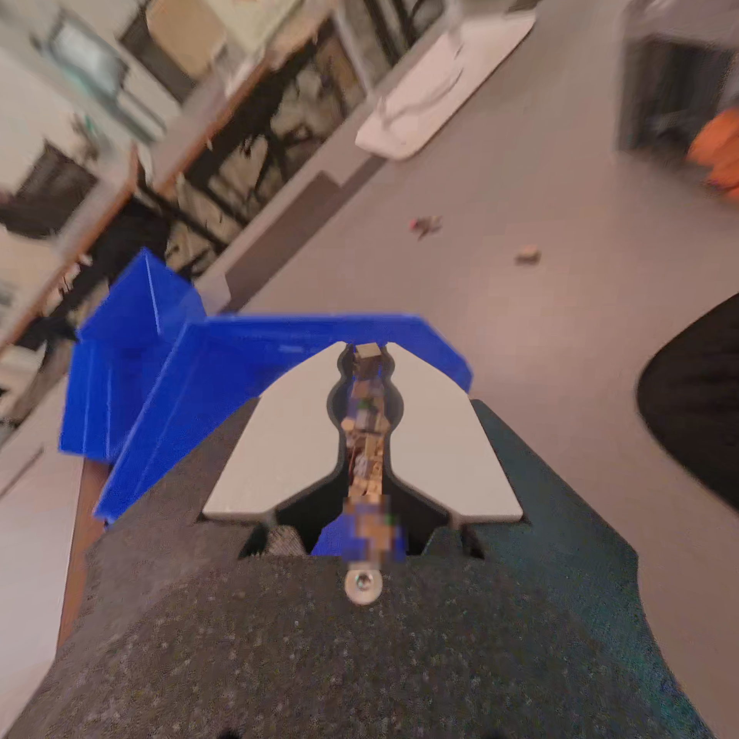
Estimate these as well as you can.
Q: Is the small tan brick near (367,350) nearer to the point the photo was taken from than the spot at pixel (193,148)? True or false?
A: true
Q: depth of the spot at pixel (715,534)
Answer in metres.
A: 0.157
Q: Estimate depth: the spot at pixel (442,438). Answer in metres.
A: 0.081
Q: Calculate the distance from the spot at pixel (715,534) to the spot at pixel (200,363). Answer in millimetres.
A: 421
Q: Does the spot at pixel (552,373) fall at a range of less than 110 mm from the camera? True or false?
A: false
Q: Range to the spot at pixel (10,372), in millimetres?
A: 3807
